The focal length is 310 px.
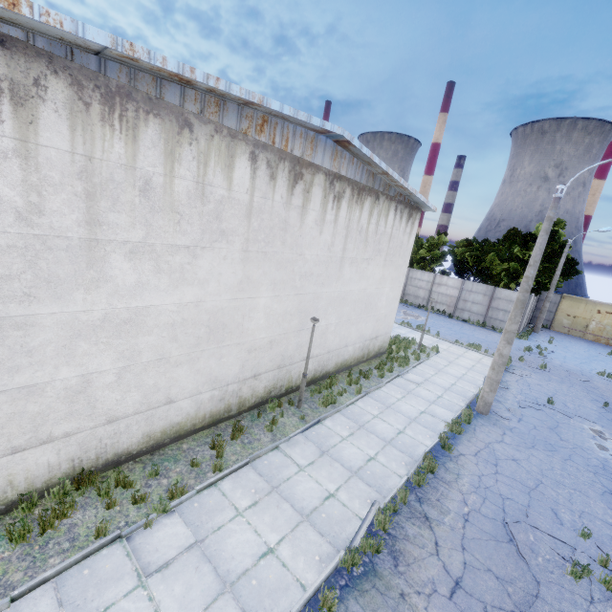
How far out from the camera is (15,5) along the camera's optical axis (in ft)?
12.5

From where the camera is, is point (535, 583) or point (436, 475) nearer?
point (535, 583)

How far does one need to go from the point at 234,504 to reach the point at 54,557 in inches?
124

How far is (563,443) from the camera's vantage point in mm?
11477

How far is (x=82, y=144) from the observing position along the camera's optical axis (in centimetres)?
511

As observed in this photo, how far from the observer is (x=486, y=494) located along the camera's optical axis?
27.3ft

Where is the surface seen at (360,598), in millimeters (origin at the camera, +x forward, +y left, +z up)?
(5457, -964, -5210)

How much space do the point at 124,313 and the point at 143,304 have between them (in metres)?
0.40

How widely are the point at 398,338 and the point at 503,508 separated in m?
12.7

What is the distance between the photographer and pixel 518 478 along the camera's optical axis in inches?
361

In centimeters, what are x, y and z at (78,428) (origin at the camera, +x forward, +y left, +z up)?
(635, 471, -255)

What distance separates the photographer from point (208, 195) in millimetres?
6980

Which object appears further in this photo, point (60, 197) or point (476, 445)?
point (476, 445)

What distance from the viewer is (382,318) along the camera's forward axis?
51.9ft

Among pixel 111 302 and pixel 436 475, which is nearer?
pixel 111 302

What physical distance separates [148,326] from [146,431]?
2773mm

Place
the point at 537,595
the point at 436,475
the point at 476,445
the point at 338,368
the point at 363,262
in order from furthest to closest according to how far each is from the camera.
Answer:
the point at 338,368, the point at 363,262, the point at 476,445, the point at 436,475, the point at 537,595

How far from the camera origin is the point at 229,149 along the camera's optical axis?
23.1 ft

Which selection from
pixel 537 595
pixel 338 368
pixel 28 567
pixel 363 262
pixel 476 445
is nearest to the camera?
pixel 28 567

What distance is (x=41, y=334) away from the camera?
5430mm

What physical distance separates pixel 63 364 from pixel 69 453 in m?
2.05

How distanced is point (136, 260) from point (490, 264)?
32.5 meters

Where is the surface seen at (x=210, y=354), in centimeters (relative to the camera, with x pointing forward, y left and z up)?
(831, 258, -131)
